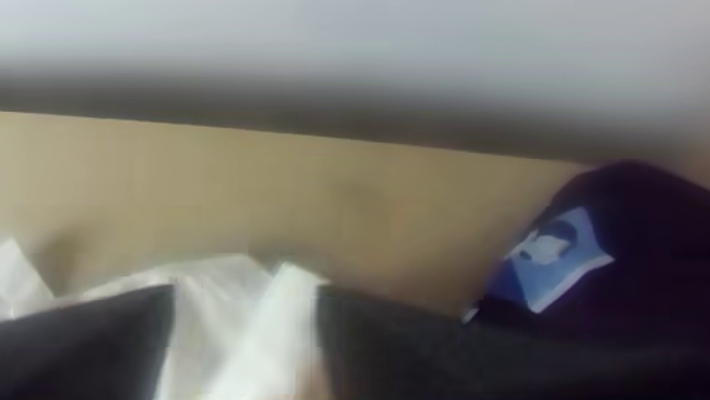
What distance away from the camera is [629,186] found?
0.753 ft

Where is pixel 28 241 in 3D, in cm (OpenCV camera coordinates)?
(-21.1, 3.1, 28.0)

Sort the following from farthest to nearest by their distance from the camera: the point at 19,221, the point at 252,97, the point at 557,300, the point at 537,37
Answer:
the point at 252,97
the point at 537,37
the point at 19,221
the point at 557,300

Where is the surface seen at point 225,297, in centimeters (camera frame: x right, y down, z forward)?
(-6.6, 5.1, 25.3)

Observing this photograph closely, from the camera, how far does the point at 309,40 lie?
401 mm

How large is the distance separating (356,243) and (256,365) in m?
0.095

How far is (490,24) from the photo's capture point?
373mm

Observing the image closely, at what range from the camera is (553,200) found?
10.26 inches

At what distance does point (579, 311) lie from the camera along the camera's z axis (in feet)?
0.603

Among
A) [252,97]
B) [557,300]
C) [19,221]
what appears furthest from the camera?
[252,97]

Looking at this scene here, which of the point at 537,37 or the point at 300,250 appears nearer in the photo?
the point at 300,250

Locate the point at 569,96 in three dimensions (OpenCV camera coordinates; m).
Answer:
(0.203, -0.091, 0.434)

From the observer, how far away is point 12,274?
0.267 meters

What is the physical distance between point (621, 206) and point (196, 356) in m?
0.222

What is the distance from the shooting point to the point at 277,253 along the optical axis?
11.63 inches

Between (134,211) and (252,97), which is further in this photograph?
(252,97)

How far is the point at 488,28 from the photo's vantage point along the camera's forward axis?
1.238 ft

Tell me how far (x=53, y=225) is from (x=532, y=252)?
285 millimetres

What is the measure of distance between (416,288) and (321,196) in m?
0.083

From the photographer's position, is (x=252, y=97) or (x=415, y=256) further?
(x=252, y=97)

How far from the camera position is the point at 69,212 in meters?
0.293

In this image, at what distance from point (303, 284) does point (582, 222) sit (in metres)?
0.148

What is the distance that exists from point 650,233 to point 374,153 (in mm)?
188
